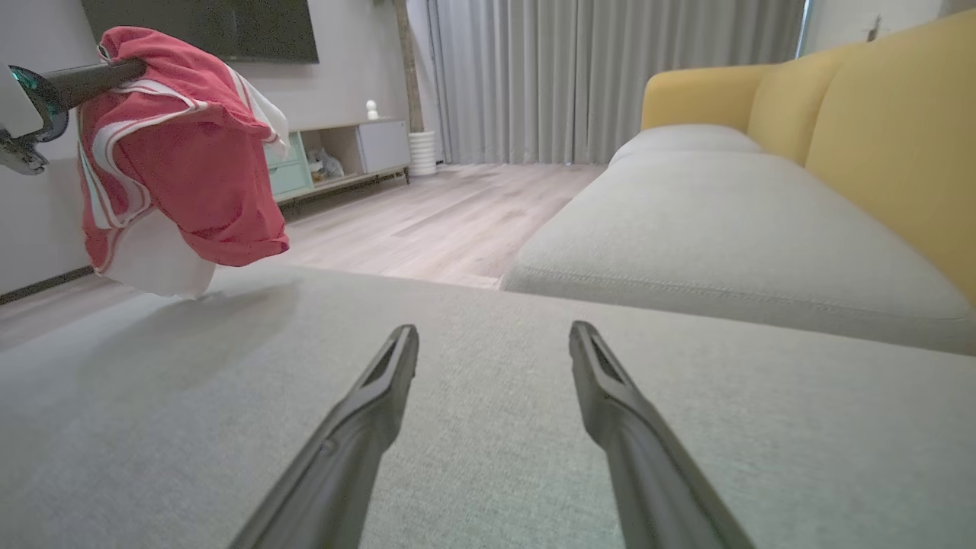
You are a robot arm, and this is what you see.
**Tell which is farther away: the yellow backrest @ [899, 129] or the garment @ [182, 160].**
yellow backrest

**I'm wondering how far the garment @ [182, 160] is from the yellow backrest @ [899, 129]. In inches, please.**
42.1

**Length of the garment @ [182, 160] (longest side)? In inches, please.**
9.0

